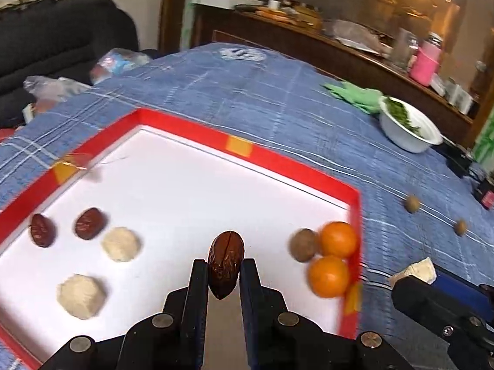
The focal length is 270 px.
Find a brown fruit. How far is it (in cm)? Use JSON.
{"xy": [227, 253], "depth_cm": 12.0}
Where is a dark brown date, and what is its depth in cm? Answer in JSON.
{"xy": [42, 229], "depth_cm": 16.9}
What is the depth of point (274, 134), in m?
0.348
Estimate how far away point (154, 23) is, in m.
1.304
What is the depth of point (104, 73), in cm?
82.8
